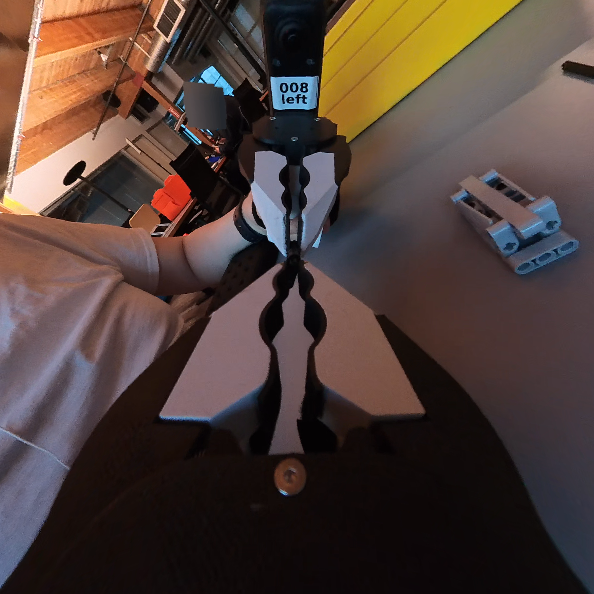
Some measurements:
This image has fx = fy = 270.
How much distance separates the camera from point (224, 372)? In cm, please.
Close to 7.6 cm.
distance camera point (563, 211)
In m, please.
About 0.127 m from the camera.
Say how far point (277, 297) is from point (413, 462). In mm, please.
approx 67 mm
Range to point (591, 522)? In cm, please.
Estimated at 7.9 cm.
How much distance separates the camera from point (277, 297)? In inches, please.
4.2 in from the camera.
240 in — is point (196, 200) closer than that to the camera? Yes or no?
Yes.
